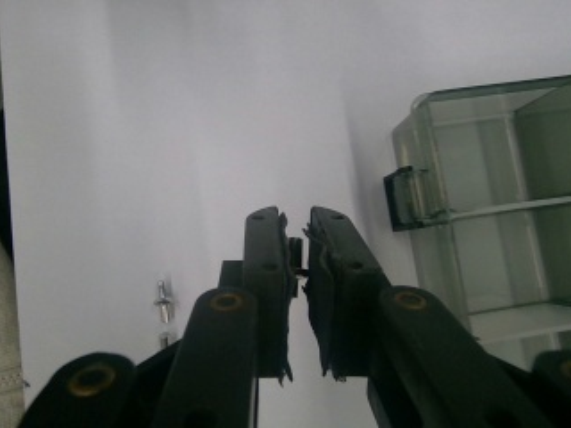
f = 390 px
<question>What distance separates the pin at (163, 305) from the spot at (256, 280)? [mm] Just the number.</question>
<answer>116</answer>
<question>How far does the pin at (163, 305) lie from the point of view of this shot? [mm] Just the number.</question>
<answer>174</answer>
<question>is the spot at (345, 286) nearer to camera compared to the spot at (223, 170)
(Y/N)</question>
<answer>Y</answer>
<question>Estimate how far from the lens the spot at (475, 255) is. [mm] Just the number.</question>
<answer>194</answer>
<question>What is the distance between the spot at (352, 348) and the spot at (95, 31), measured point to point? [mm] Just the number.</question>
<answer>191</answer>
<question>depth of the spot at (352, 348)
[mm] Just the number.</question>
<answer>79</answer>
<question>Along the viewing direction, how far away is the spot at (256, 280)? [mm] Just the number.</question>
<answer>74</answer>
